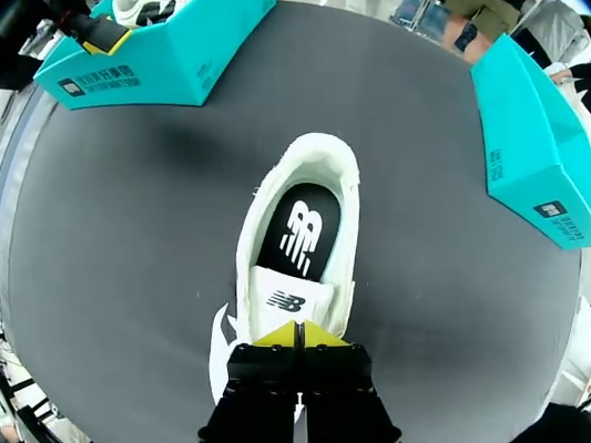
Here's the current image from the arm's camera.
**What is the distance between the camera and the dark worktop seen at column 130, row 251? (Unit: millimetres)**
228

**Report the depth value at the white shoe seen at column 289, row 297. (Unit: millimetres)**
126

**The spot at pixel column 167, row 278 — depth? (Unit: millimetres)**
225

